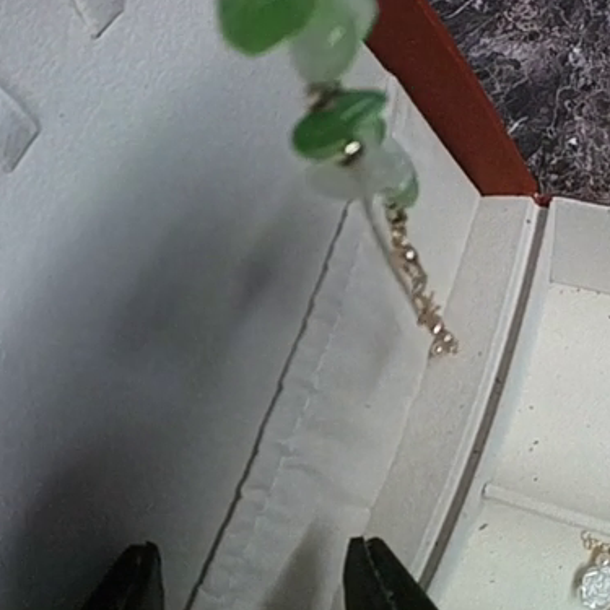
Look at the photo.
Q: If the green bead at 264,4 were spun around to face directly away from the earring at 607,586, which side of the picture would it be facing, right or left? Return JSON.
A: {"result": "left"}
Q: If this photo were rotated a quarter turn counterclockwise, would the earring at 607,586 end up above or below the green bead at 264,4? Return JSON.
A: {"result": "above"}
